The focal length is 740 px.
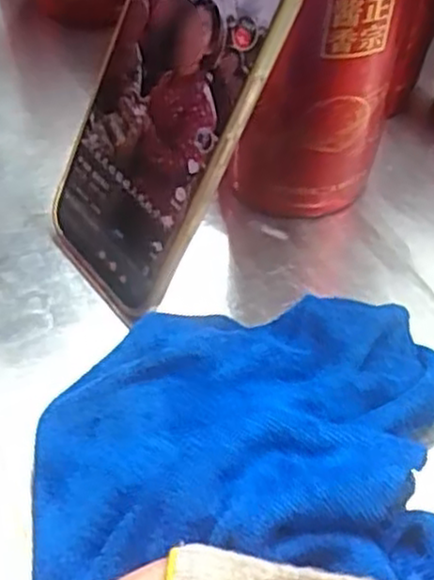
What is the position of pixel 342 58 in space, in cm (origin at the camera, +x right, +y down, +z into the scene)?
(5.0, -9.2, 28.4)

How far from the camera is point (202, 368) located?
10.55 inches

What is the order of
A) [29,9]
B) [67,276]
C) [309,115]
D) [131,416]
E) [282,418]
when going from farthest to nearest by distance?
[29,9] → [67,276] → [309,115] → [131,416] → [282,418]

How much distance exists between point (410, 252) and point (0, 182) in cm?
20.6

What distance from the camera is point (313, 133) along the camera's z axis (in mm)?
315

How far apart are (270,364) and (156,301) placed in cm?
6.4

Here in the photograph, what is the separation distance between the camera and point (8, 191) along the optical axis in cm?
37.5

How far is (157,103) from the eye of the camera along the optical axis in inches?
11.49

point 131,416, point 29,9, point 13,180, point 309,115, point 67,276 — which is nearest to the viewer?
point 131,416

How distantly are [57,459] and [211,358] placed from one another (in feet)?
0.213

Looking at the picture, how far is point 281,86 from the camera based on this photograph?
301 millimetres

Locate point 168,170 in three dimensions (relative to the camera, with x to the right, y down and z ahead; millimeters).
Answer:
(-19, -48, 295)

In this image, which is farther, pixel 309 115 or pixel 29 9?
pixel 29 9

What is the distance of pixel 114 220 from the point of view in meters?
0.326

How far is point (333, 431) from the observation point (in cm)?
24.3

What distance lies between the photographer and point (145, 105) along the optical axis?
0.299m

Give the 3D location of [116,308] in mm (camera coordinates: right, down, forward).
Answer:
(-43, 8, 328)

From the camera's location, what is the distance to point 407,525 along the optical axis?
235 mm

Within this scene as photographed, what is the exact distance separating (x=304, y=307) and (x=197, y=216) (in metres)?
0.055

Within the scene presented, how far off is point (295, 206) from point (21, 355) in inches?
5.55

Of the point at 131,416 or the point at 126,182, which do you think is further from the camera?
the point at 126,182

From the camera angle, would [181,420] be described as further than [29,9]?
No

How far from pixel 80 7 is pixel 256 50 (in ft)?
0.810
